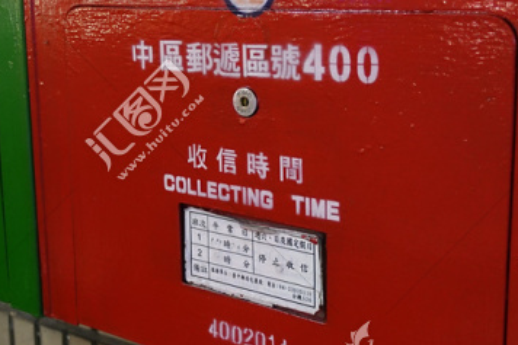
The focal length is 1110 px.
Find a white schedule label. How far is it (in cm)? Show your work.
Pixel: (255, 261)
Edge pixels: (185, 238), (325, 284)
Size in pixels = √((325 − 185)² + (284 − 238)²) = 147 px
Real size ≈ 18.1 cm
Depth = focal length × real size ÷ size in pixels = 1110 × 18.1 ÷ 147 = 136.7 cm
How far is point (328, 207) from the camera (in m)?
1.292
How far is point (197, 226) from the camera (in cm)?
141.1
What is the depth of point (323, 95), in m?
1.271
